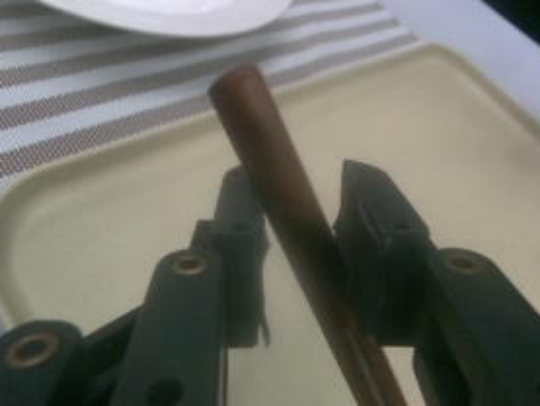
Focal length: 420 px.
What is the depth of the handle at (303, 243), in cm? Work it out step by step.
Real span ≈ 1.1 cm
Edge pixels: (285, 253), (331, 231)
Span in pixels = √((331 − 285)² + (253 − 231)²) = 51 px
Depth = focal length × real span ÷ span in pixels = 420 × 1.1 ÷ 51 = 9.1 cm
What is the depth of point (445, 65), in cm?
36.2
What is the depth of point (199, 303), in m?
0.06
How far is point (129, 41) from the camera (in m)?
0.24
